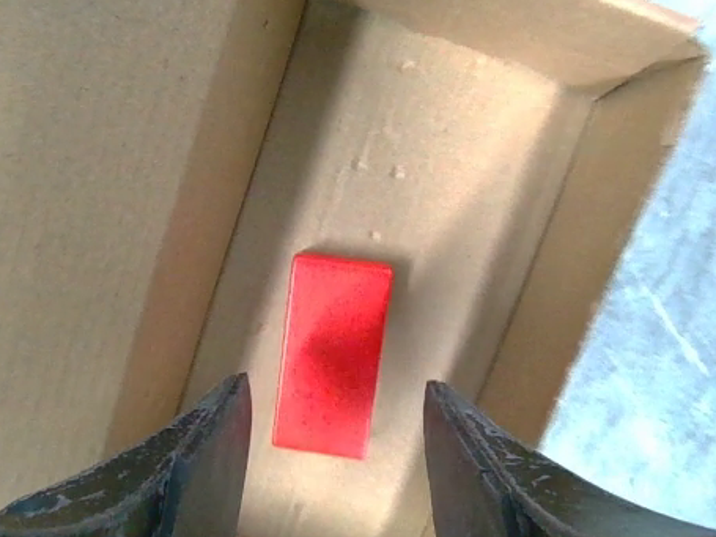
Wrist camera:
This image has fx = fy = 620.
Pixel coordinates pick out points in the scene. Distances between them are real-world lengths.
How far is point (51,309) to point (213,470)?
48 millimeters.

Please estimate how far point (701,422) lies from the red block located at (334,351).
121 millimeters.

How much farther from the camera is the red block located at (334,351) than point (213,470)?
72 millimeters.

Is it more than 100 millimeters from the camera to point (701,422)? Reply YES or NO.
YES.

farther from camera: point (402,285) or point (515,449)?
Point (402,285).

